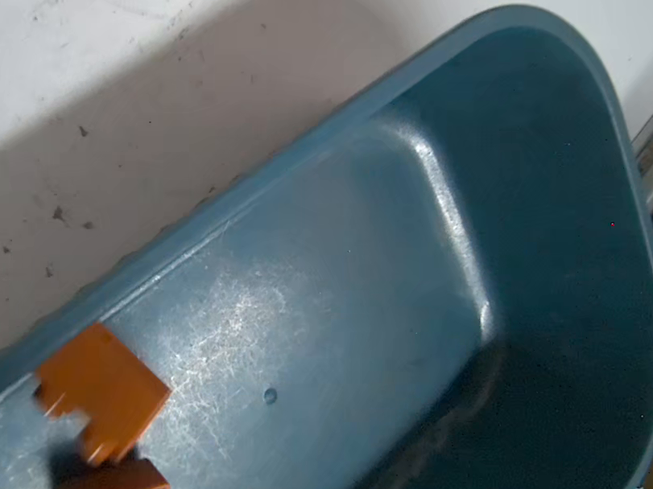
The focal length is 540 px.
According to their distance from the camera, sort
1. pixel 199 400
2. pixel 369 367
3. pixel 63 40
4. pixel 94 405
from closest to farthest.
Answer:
pixel 94 405, pixel 63 40, pixel 199 400, pixel 369 367

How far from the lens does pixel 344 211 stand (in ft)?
0.708

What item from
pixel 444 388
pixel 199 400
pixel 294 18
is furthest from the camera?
pixel 444 388

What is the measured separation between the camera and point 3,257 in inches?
5.65

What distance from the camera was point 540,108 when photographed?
202mm

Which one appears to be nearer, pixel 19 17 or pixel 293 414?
pixel 19 17

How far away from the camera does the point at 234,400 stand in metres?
0.191

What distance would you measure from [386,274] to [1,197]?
0.147 meters

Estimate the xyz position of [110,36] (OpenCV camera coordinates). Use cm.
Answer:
(-6.7, -6.0, 16.2)

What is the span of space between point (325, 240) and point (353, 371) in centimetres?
5.1

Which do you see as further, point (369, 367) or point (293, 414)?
point (369, 367)

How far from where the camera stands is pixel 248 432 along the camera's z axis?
0.640 feet

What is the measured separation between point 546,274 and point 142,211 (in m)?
0.161

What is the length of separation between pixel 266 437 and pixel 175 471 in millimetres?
37

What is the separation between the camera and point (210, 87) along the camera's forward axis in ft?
0.602

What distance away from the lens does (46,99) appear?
150 millimetres

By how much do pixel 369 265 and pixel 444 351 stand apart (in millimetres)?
56

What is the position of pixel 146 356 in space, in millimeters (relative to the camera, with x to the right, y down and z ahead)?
(-59, 35, 169)

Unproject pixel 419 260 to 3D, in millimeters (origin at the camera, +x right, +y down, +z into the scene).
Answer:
(35, 7, 240)

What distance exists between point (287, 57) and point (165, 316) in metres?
0.097

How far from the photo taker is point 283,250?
20.0cm

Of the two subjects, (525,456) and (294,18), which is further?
(525,456)

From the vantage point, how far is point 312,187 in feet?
0.679
